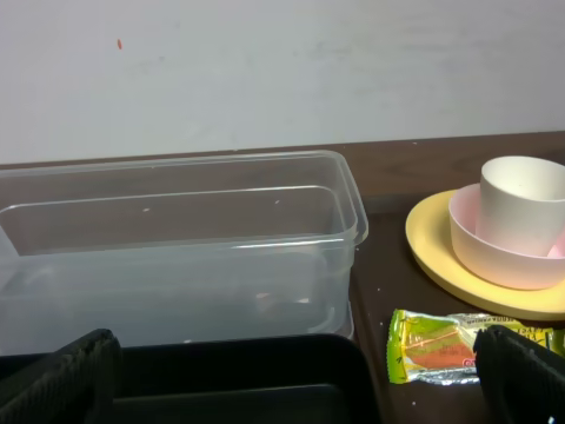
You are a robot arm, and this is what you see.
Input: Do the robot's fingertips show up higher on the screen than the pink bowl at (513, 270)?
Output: No.
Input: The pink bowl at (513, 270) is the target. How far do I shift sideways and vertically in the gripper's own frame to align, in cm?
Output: Right: 17.3 cm, down: 10.2 cm.
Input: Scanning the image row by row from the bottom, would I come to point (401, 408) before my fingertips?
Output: Yes.
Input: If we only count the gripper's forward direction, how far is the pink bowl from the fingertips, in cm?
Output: 18.1 cm.
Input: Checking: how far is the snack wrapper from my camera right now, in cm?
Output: 27.3 cm.
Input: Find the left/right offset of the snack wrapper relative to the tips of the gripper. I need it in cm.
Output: Right: 9.7 cm.
